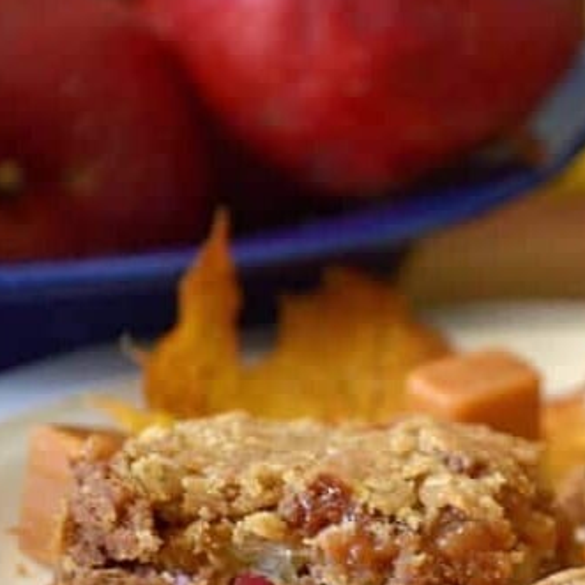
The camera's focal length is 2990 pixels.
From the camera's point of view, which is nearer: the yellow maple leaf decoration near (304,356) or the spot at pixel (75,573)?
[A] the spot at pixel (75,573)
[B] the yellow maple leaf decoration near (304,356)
[A]

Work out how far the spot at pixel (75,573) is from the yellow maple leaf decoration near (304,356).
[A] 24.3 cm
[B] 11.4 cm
[B]

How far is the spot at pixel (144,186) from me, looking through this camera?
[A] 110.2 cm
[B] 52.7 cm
[B]

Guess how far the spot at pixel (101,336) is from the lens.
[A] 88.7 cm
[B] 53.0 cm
[B]

